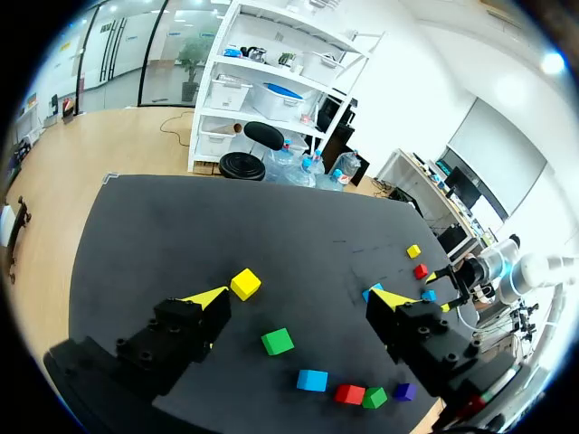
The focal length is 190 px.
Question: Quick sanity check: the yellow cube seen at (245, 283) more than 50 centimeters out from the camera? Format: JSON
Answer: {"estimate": false}

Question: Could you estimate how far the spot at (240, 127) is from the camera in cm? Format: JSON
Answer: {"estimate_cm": 127.5}

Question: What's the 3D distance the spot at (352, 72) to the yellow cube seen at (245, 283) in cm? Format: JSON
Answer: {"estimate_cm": 238.2}

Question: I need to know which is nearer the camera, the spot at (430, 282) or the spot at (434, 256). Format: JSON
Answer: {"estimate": "spot at (430, 282)"}

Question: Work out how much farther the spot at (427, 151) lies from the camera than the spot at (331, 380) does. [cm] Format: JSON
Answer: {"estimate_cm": 242.8}

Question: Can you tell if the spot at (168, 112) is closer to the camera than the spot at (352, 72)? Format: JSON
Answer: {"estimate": false}

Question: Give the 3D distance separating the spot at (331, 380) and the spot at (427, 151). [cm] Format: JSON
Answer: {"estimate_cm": 361.7}

